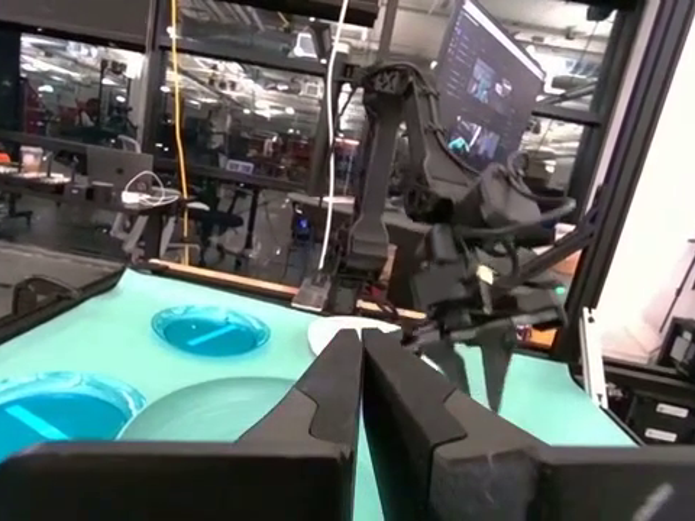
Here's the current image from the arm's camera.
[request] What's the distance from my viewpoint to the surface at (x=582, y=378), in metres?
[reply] 0.735m
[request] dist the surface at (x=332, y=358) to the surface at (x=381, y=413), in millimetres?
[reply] 13mm
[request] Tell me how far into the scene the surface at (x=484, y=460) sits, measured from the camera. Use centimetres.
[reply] 4.7cm
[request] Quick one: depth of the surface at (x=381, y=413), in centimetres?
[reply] 8.3cm
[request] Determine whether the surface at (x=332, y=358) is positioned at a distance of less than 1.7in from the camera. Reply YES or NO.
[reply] NO
